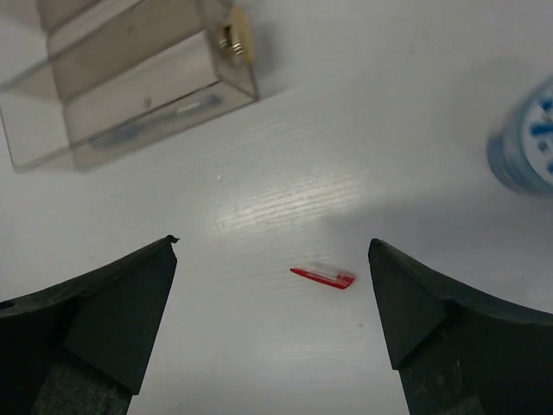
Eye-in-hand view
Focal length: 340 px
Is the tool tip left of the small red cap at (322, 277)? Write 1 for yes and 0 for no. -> 1
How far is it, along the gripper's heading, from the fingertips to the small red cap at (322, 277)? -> Close to 0.048 m.
